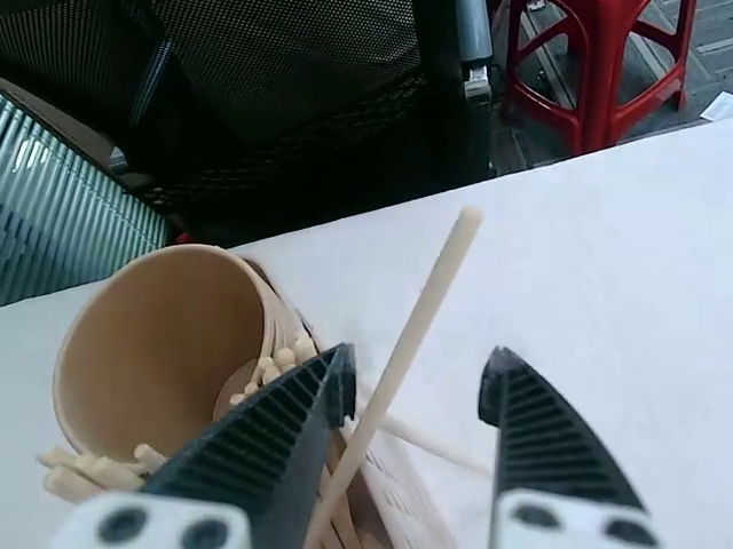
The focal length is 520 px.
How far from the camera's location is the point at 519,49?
3.564 feet

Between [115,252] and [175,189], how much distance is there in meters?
0.418

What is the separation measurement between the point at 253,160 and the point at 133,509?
52.7cm

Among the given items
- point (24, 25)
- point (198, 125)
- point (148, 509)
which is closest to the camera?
point (148, 509)

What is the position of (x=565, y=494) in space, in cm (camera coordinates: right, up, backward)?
(3.2, -3.5, -8.1)

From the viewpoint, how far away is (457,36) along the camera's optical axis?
46.9 cm

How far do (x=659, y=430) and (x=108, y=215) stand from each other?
92.5 centimetres

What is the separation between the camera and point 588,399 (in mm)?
289

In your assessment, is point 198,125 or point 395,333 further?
point 198,125

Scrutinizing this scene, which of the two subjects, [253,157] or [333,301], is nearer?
[333,301]

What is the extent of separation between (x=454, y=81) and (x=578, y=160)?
0.192m

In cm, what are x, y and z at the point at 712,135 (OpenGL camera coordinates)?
(22.8, 8.6, -33.7)

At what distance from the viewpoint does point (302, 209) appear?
0.638 metres

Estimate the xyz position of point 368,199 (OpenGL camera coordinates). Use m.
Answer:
(0.010, 0.083, -0.634)

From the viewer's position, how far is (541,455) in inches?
3.58

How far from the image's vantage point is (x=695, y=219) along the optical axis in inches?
12.42

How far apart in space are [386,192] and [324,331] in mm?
307

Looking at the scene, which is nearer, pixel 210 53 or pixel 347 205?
pixel 210 53

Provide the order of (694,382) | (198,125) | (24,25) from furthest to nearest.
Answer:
(198,125)
(24,25)
(694,382)

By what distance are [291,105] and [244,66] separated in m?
0.062

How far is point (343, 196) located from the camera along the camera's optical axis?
62.5cm

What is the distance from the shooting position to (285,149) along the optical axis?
1.851 feet

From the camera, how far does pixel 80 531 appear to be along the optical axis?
72 mm
